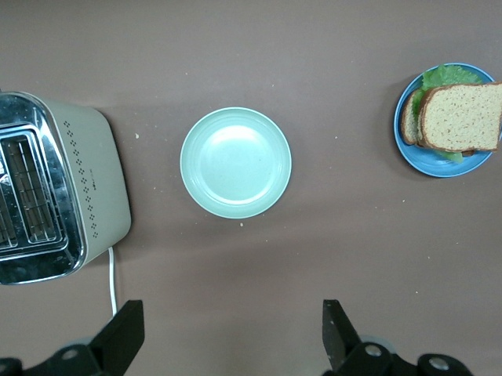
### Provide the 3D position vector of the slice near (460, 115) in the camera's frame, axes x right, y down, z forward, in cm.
34.2, -12.5, 49.7

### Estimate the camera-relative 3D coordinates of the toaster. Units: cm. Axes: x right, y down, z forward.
-24.5, 2.7, 39.2

